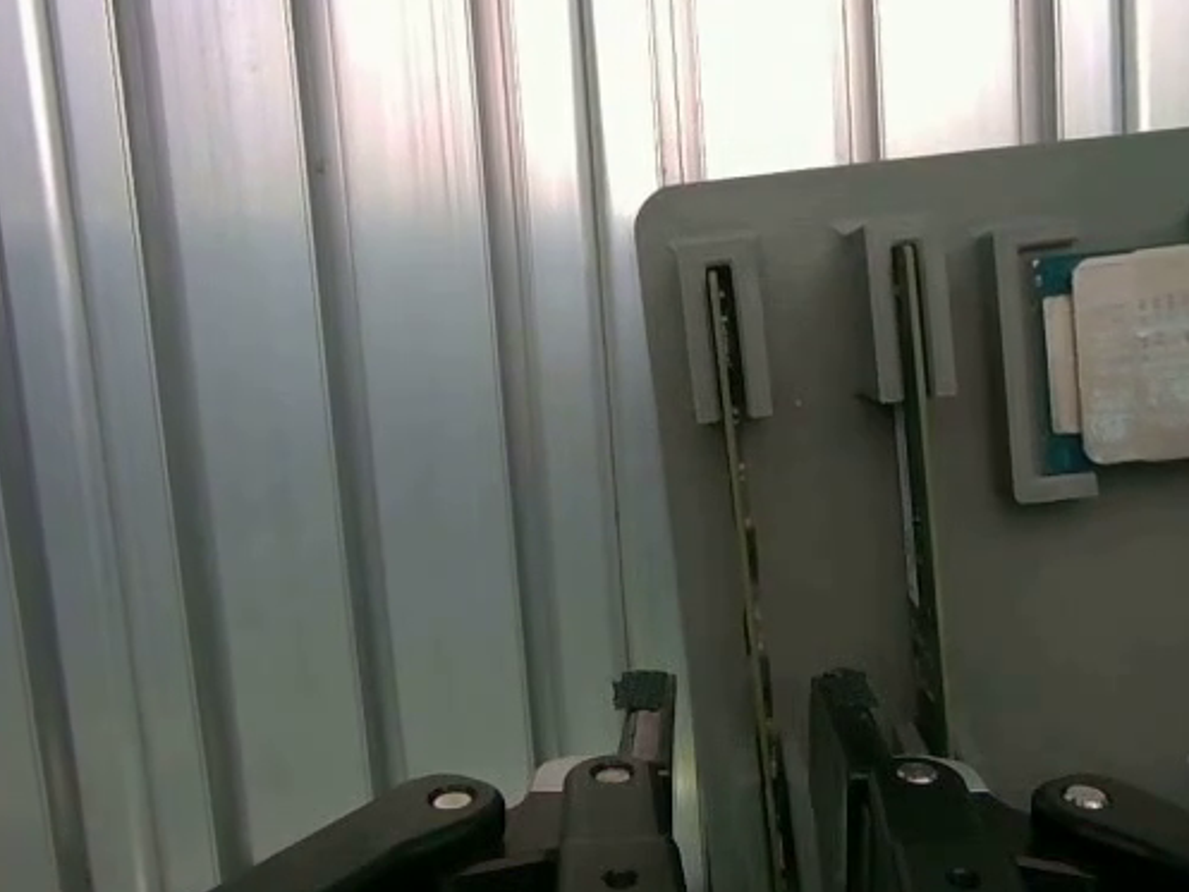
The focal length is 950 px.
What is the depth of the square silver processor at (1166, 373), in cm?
19.5
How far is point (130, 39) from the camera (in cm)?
21.1
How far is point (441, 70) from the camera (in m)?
0.211
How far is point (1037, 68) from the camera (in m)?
0.209
